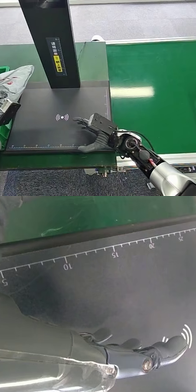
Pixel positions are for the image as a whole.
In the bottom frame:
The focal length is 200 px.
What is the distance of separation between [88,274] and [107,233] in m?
0.05

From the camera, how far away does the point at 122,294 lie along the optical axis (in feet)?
0.66

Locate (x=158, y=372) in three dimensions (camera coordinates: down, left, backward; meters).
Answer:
(0.095, -0.073, -0.225)

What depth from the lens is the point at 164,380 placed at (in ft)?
0.76

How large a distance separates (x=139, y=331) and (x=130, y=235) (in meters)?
0.10

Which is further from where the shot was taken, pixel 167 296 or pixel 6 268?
pixel 167 296

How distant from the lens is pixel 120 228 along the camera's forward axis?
7.96 inches

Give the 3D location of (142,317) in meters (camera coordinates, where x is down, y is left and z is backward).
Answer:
(0.026, -0.049, -0.213)

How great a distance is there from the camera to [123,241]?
7.89 inches

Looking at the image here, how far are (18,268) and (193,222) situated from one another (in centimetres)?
21.8

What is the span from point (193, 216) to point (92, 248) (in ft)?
0.53

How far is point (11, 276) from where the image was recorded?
0.16 meters

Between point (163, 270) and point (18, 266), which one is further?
point (163, 270)

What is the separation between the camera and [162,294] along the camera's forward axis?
0.22m

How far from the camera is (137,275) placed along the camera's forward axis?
20.9cm

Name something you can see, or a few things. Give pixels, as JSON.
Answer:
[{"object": "wireless symbol", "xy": [185, 334]}]

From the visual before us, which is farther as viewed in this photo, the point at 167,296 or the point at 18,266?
the point at 167,296

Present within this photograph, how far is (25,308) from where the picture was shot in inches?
6.56
